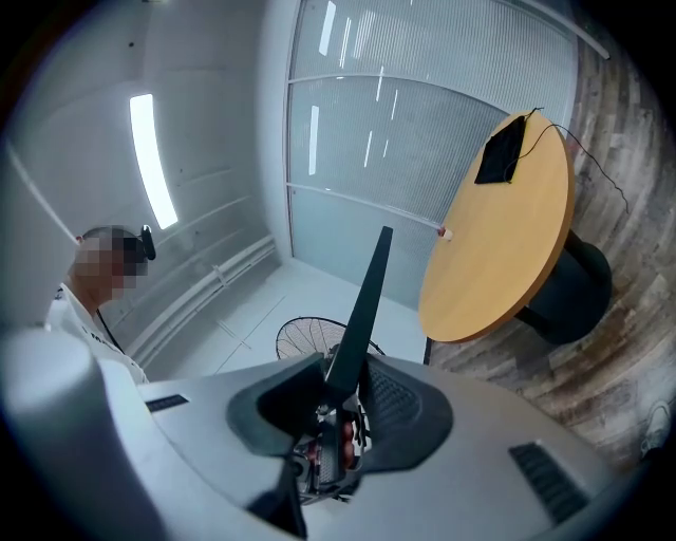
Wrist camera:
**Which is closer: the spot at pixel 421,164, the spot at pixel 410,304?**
The spot at pixel 421,164.

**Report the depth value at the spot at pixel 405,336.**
1.86 m.

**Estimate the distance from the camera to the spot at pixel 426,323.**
0.66 m.

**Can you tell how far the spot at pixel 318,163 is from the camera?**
1.46 m.

